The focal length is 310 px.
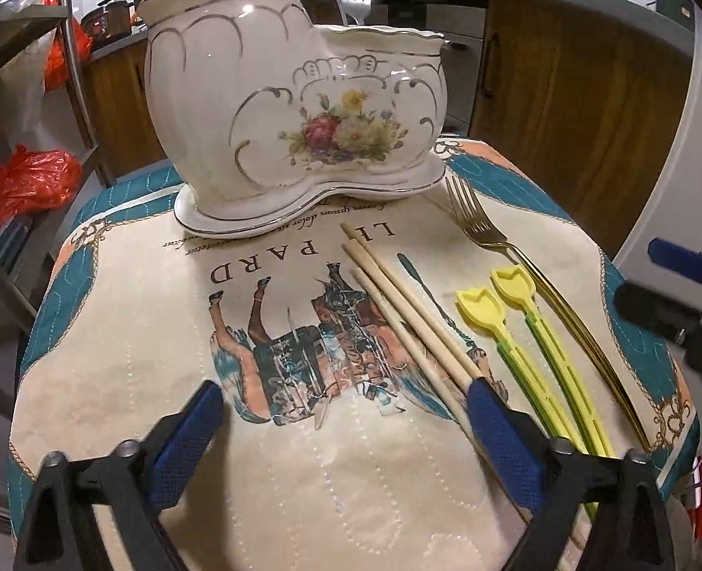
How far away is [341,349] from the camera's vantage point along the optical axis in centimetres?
13.1

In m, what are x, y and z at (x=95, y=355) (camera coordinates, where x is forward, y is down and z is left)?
(0.119, 0.036, 0.136)

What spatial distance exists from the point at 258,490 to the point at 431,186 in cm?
18.8

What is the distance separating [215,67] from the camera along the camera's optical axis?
0.303 feet

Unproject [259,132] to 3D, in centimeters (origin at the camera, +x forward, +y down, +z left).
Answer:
(12.1, -6.9, 4.0)

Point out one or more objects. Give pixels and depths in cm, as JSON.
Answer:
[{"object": "white floral ceramic utensil holder", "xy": [296, 122], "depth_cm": 12.9}, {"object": "gold fork", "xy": [541, 278], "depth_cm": 15.9}]

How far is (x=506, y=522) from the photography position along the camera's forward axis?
0.079 m

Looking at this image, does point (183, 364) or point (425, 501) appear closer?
point (425, 501)

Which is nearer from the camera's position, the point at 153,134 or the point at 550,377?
the point at 550,377

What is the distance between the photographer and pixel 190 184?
149 mm

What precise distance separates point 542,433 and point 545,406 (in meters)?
0.049

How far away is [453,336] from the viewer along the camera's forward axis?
0.137 meters

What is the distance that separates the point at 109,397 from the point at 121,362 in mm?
20

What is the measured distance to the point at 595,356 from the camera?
0.125 metres

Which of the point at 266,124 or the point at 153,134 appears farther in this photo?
the point at 153,134

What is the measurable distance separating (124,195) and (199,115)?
0.515 ft

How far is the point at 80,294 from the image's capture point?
146 millimetres

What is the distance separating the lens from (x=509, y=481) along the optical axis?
0.067m
